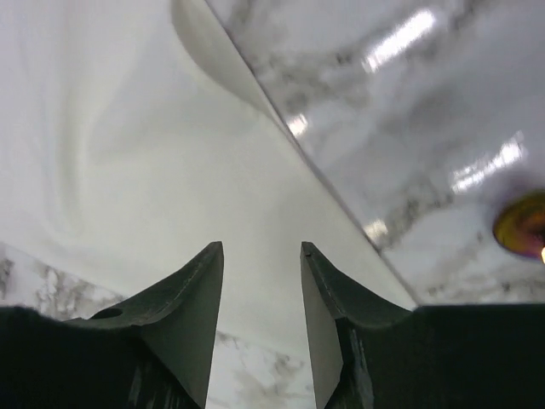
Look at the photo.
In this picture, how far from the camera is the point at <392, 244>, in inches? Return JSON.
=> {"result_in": 8.5}
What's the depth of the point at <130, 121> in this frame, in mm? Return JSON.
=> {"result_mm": 249}
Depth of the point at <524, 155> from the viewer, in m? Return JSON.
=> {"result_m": 0.176}
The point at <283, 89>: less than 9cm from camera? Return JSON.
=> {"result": false}
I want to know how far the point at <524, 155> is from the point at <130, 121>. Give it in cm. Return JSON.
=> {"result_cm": 25.4}
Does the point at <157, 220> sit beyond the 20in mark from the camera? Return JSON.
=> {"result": false}
